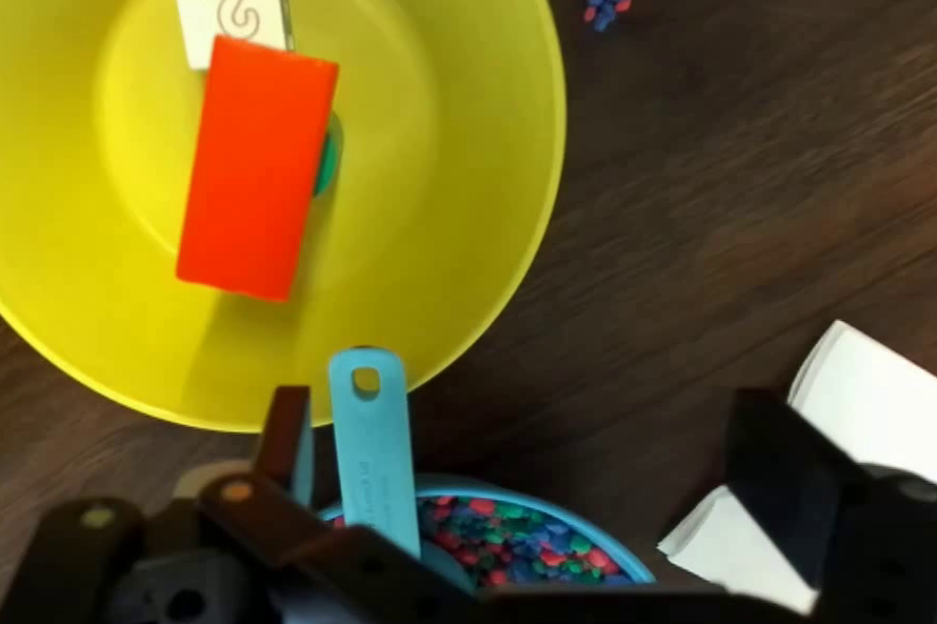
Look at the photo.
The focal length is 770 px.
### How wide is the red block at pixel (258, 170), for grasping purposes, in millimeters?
~29 mm

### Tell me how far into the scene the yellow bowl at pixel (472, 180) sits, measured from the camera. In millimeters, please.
~250 mm

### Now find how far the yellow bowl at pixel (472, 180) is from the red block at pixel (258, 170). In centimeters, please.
~9.0 cm

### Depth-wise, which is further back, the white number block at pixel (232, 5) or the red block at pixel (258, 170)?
the white number block

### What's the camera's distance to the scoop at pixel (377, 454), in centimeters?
~22.7 cm

